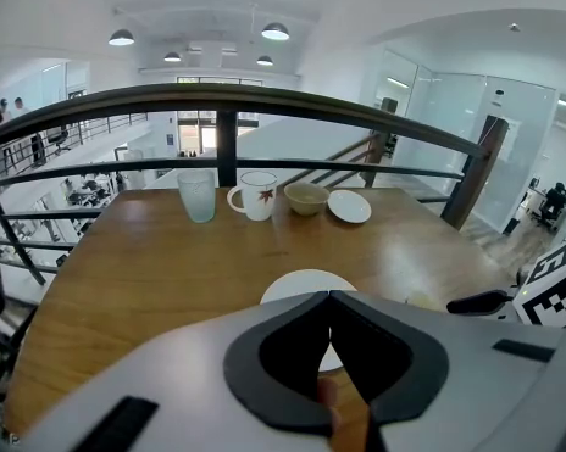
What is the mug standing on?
a wooden table

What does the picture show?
A gripper reaches over a wooden table with a glass, a mug, a bowl and plates, beside a dark railing in a bright, open indoor space.

Is the gap between the camera and point (242, 246) smaller than 200 mm? Answer yes or no.
no

Distance of the white plate seen at (297, 284) from the lens? A rough figure will do. Reply in plain English.
About 282 mm.

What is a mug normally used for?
drinking hot drinks

Compute the depth of point (340, 151) in camera coordinates. A rough figure will do. Reply in plain English.
Approximately 2034 mm.

Find the depth of point (221, 297). A rough figure will do. Reply in plain English.
Somewhere near 267 mm.

